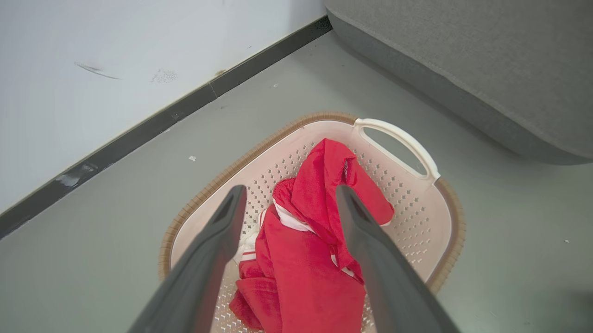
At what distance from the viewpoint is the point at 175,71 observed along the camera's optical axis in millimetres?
423

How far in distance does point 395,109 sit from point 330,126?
0.237 meters

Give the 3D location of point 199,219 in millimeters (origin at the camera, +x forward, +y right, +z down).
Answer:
(251, -107, 66)

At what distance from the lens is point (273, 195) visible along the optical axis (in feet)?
1.090

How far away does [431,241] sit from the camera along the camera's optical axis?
0.235 metres

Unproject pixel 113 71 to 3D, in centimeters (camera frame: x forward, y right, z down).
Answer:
(36.0, -29.9, -14.7)

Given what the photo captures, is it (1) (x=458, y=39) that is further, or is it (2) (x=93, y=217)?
(2) (x=93, y=217)

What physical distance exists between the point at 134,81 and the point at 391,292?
48.4 centimetres

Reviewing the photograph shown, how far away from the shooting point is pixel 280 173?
0.323 metres

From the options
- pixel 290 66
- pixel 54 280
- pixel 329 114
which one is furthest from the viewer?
pixel 290 66

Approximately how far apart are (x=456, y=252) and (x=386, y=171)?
0.116m

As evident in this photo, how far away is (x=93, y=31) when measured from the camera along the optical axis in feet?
1.013

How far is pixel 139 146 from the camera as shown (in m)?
0.473

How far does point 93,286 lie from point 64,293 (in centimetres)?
5.3

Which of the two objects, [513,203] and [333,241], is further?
[513,203]

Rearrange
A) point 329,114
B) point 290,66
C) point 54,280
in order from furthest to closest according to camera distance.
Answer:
point 290,66, point 54,280, point 329,114

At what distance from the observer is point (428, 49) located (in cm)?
33.2

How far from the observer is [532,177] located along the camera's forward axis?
37.0 cm

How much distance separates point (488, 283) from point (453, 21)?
361 millimetres

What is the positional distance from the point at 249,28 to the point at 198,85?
15.7 cm

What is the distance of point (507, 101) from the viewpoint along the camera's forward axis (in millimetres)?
288

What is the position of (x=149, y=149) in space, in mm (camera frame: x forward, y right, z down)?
(468, -306, -23)
